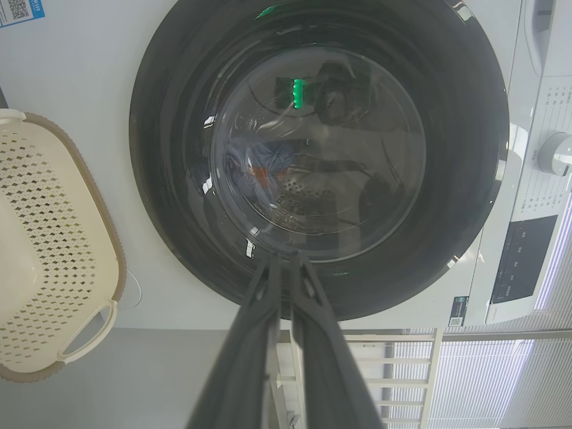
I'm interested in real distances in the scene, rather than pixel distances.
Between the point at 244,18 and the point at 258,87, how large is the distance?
77 millimetres

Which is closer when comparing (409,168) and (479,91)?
(479,91)

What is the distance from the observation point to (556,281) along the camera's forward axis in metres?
0.64

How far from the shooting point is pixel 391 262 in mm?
431

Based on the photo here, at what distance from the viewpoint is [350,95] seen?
0.38 m

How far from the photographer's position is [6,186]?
431mm

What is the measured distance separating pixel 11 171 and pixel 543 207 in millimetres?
781

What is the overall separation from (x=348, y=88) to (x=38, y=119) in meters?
0.39

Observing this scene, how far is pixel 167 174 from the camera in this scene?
413 millimetres

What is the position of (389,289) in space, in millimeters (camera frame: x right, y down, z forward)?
(161, 116, 436)

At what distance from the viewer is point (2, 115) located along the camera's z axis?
310 mm

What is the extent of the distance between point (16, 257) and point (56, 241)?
0.195 ft

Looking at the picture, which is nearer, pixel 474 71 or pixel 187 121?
pixel 474 71

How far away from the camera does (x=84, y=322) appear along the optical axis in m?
0.42

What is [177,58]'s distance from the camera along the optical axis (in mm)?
356

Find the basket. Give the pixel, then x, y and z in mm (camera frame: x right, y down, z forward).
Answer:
(30, 196), at (-388, -27, 443)

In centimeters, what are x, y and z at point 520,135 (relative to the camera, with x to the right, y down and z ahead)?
(30.8, -10.4, 36.5)

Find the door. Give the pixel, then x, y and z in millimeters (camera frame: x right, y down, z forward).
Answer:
(447, 149), at (207, -83, 363)
